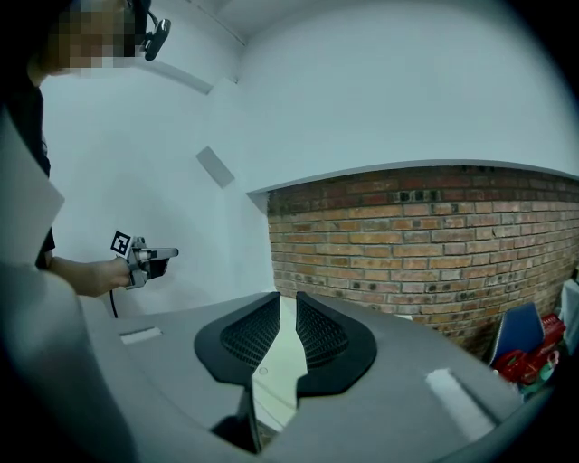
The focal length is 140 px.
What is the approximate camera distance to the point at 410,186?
1.493 ft

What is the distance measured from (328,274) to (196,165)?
0.914m

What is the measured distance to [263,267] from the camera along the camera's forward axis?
81.5 centimetres

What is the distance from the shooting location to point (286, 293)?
0.823 metres

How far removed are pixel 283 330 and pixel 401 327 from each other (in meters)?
0.668

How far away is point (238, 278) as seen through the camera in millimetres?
734

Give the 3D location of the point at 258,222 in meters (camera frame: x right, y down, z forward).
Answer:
(-0.192, -0.031, 0.794)

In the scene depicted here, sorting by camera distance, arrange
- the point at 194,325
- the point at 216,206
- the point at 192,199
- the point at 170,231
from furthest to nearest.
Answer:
the point at 216,206, the point at 192,199, the point at 170,231, the point at 194,325

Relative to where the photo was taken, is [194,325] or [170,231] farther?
[170,231]

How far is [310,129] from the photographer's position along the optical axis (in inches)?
19.64

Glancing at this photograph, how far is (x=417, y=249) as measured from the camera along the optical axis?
458mm

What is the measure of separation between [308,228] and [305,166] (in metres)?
0.314

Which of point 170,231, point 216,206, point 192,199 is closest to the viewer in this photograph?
point 170,231

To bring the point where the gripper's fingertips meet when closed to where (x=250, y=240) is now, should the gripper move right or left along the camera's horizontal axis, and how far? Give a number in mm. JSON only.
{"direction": "left", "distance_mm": 218}

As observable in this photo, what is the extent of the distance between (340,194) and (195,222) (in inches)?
29.02

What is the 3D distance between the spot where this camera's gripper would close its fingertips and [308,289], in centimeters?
71.3

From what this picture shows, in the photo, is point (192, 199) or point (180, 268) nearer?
point (180, 268)

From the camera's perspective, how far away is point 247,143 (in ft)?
2.240

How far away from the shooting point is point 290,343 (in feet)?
1.568

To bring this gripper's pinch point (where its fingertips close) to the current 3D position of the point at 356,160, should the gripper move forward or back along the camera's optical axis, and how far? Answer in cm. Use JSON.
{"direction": "forward", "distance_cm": 32.4}

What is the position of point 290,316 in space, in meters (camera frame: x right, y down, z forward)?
(0.001, 0.466, 0.636)

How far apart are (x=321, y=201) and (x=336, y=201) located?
0.073m

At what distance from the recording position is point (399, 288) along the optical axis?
0.500 meters

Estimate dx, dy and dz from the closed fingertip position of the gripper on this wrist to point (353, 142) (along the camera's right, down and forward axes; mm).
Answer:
(234, -362, 320)

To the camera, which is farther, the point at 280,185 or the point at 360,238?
the point at 280,185

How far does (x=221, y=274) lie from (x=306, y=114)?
92.7cm

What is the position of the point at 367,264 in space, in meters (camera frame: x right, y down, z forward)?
(0.357, 0.173, 0.575)
